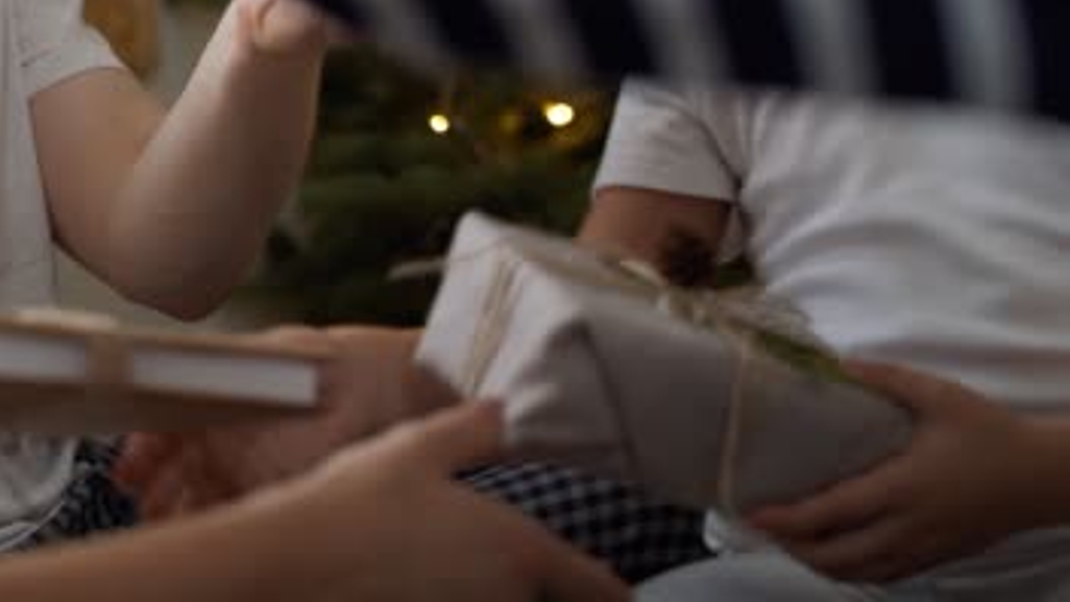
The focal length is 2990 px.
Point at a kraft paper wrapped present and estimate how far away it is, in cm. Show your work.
Position in the image: (645, 372)
Opposite edges: (439, 299), (883, 457)
Size in pixels = √((883 − 439)² + (457 − 299)²) = 471 px
Real size ≈ 19.7 cm
Distance from the camera = focal length × real size ÷ size in pixels = 2990 × 19.7 ÷ 471 = 125.1 cm
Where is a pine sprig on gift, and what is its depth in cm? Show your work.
Position in the image: (709, 275)
Opposite edges: (664, 241), (855, 381)
Size in pixels = √((855 − 664)² + (381 − 241)²) = 237 px
Real size ≈ 11.7 cm
Distance from the camera = focal length × real size ÷ size in pixels = 2990 × 11.7 ÷ 237 = 147.6 cm
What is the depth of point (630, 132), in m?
1.86
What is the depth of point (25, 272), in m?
1.95
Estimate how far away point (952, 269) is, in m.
1.58
